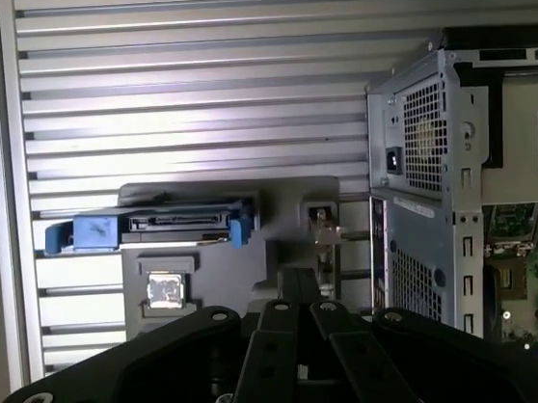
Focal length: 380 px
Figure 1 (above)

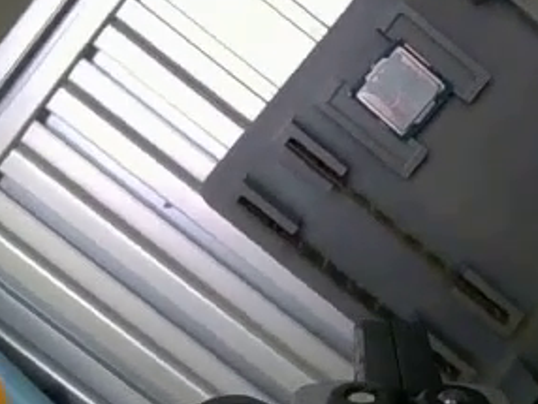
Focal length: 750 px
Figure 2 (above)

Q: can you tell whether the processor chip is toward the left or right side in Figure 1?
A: left
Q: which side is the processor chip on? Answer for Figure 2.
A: right
